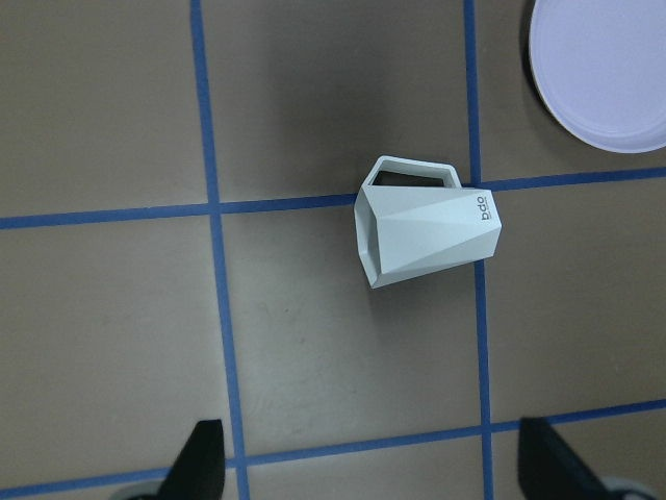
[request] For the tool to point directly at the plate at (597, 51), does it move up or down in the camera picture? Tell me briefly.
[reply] That's a move up.
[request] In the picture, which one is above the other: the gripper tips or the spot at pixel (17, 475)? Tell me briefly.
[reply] The gripper tips appear above the spot at pixel (17, 475) in the picture.
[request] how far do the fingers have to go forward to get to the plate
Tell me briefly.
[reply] 30.3 centimeters more.
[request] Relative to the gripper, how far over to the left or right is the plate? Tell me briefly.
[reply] For the plate: 22.9 centimeters right.
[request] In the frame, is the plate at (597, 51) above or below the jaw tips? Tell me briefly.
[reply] The plate at (597, 51) appears above the jaw tips in the frame.
